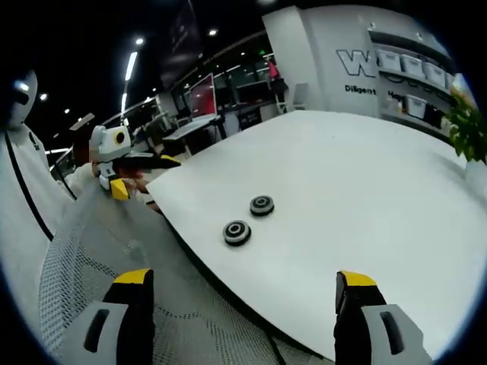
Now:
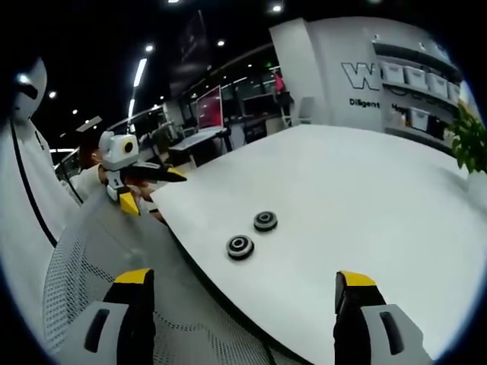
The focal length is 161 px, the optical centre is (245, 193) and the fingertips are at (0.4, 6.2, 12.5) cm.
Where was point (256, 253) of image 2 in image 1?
[253, 239]
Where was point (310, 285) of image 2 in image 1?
[310, 272]
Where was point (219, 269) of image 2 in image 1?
[216, 256]
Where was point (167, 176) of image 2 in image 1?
[161, 164]
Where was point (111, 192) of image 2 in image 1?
[103, 182]
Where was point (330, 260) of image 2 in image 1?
[328, 247]
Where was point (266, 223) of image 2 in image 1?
[263, 207]
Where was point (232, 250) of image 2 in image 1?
[229, 236]
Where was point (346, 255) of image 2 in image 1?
[344, 243]
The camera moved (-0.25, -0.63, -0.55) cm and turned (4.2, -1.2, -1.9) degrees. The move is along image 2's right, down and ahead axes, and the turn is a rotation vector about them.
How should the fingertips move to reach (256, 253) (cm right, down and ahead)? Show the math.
Same point in image 1: (253, 239)
Lens distortion: small
With the camera's turn undone = (253, 239) rotated by (-4.2, 1.2, 1.9) degrees = (255, 252)
Parallax in x = 255 − 256 = -1 px, too small to triangulate
Estimated depth ≈ 24.5 cm
Right of the camera ≈ 1.7 cm
Down from the camera ≈ 9.7 cm
Offset = (right, down, depth) − fingertips = (1.7, 9.7, 24.5) − (0.4, 6.2, 12.5) = (1.3, 3.5, 12.0) cm
Is that point where the fingertips would close? no
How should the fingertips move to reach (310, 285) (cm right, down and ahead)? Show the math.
Same point in image 1: (310, 272)
Lens distortion: too large to triangulate
Estimated depth ≈ 17.6 cm
Right of the camera ≈ 8.6 cm
Down from the camera ≈ 12.3 cm
Offset = (right, down, depth) − fingertips = (8.6, 12.3, 17.6) − (0.4, 6.2, 12.5) = (8.2, 6.1, 5.1) cm
Is that point where the fingertips would close? no
